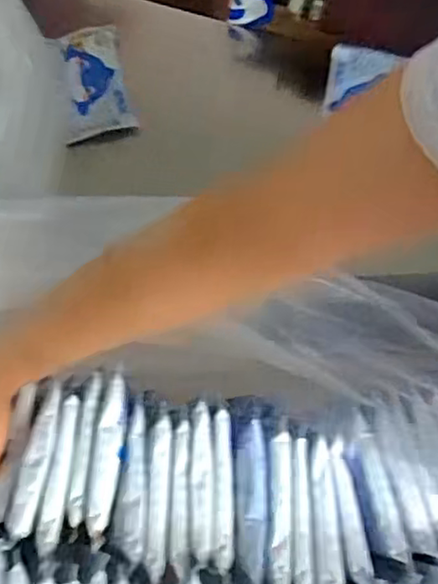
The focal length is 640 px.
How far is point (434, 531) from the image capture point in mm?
503

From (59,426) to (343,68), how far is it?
1.645ft

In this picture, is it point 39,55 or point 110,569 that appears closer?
point 110,569

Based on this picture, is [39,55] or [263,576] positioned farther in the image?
[39,55]

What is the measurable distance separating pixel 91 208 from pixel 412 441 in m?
0.31

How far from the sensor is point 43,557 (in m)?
0.48

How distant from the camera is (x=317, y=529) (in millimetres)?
498

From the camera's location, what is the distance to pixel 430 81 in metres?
0.28

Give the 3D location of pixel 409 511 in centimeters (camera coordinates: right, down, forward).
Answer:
(14.8, 17.2, 50.9)

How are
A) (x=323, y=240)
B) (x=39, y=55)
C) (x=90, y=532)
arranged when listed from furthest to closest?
(x=39, y=55)
(x=90, y=532)
(x=323, y=240)

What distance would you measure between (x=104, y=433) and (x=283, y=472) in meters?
0.14

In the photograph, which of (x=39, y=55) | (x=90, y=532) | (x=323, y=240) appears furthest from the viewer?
(x=39, y=55)

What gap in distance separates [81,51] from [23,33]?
0.07m

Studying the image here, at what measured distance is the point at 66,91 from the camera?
2.467ft

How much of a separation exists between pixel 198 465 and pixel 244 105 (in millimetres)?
601

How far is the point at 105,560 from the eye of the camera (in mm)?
486

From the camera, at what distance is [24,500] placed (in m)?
0.47

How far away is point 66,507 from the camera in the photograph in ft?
1.58

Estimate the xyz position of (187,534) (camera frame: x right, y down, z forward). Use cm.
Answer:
(-2.5, 18.6, 48.5)

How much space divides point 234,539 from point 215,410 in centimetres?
9.8

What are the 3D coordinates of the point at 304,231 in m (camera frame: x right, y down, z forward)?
(0.045, -0.032, 0.348)

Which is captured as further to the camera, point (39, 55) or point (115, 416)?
point (39, 55)

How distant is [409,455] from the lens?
20.35 inches
